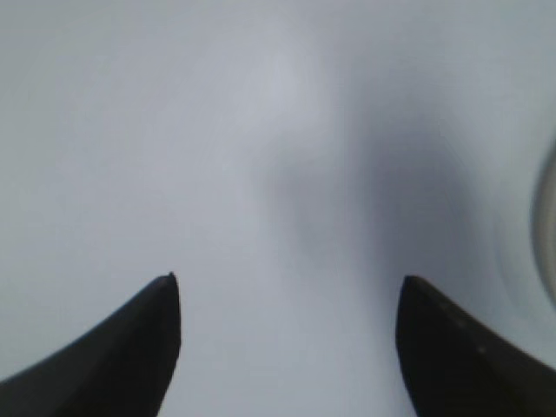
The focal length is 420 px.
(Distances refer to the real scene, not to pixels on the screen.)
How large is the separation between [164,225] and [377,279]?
0.488 ft

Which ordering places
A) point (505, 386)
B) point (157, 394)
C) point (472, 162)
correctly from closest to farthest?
point (505, 386) → point (157, 394) → point (472, 162)

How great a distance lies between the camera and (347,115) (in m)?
0.264

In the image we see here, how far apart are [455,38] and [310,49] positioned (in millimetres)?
84

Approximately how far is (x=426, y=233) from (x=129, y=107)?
0.209 m

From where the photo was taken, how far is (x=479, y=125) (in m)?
0.255

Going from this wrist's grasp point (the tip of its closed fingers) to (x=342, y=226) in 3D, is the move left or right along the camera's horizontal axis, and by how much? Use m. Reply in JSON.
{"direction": "right", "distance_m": 0.038}

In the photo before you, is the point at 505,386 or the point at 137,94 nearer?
the point at 505,386

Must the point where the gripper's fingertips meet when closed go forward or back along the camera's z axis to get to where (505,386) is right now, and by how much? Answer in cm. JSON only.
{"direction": "back", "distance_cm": 5.0}

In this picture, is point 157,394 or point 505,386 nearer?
point 505,386

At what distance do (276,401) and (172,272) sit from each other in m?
0.120

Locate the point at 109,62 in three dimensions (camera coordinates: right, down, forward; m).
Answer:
(-0.111, -0.087, 0.278)

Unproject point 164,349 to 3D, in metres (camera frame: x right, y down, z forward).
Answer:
(-0.028, 0.037, 0.105)

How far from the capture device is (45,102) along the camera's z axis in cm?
28.9

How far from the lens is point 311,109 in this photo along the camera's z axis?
0.266 meters

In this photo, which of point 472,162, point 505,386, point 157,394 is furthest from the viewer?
point 472,162

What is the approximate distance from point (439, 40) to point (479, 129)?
0.058 metres

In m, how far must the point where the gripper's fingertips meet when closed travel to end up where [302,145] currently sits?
0.165

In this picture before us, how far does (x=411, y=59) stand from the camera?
25.3 cm

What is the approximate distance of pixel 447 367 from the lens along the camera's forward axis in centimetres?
9.0

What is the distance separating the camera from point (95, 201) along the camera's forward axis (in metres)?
0.299

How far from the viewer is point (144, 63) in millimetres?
275

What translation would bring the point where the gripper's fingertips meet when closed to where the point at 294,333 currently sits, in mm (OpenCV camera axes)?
(7, 63, 177)

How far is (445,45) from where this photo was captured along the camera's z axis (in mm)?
249

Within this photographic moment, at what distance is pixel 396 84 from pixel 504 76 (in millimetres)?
60

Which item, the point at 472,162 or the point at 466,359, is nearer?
the point at 466,359

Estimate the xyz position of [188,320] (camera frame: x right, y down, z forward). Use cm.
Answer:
(-6.6, 8.9, 30.7)
